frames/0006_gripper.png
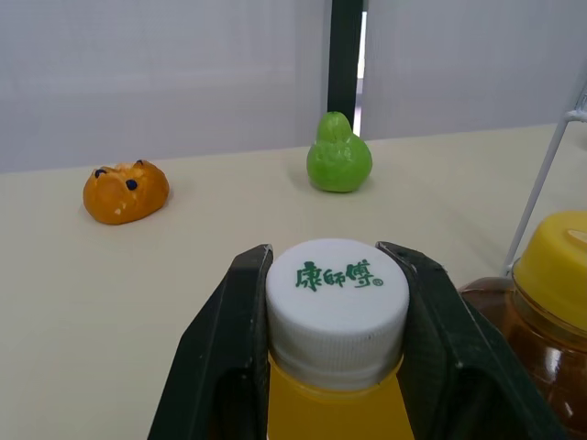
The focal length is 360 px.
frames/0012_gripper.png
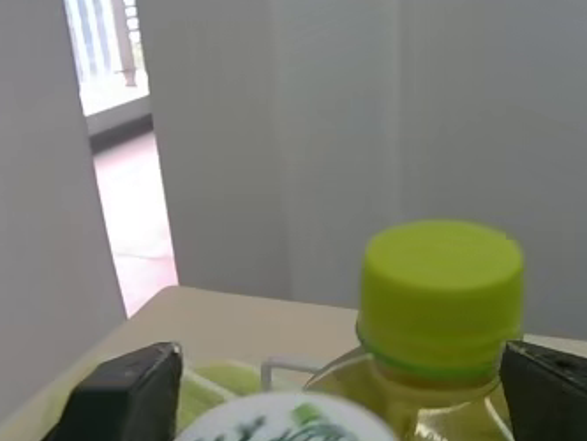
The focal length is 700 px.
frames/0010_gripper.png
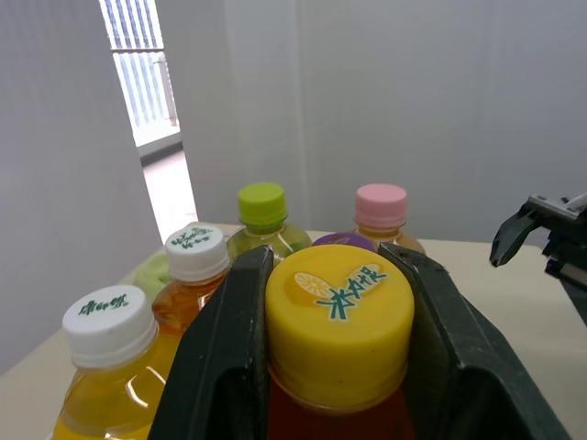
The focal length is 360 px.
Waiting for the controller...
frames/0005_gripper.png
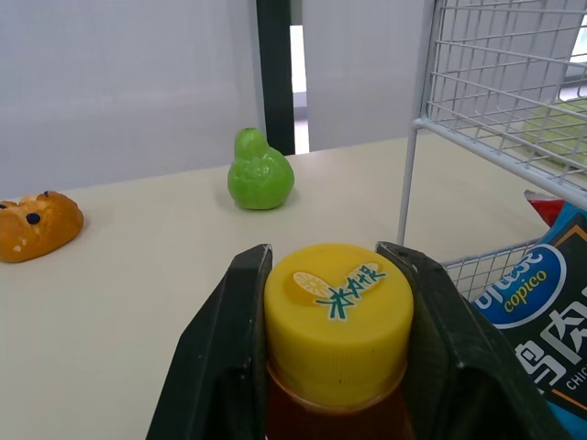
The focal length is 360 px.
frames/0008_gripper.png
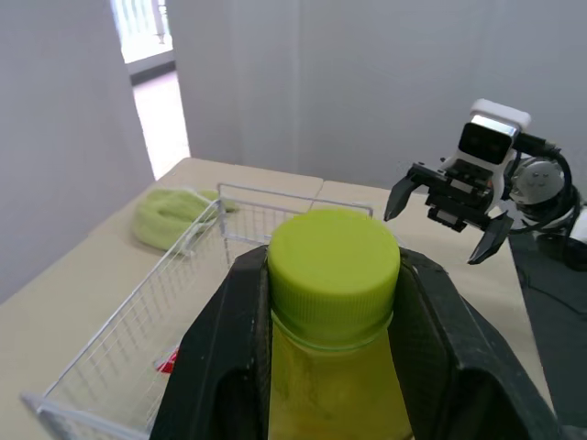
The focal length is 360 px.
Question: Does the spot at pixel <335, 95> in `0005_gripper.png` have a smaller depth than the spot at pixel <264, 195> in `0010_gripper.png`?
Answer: no

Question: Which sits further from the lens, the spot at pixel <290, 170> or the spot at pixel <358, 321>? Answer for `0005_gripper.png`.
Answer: the spot at pixel <290, 170>

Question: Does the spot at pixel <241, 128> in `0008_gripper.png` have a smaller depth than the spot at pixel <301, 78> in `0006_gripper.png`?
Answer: no

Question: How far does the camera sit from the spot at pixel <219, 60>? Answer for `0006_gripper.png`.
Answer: 23.4in

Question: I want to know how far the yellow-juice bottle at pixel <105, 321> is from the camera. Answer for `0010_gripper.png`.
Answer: 5.0in

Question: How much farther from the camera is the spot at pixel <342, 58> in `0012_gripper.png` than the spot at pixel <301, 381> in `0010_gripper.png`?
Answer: 29.0in

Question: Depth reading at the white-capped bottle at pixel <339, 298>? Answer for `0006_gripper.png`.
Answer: 2.8in

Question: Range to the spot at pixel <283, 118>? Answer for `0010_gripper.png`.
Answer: 34.5in

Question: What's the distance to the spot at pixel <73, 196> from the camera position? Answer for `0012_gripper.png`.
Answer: 36.1in

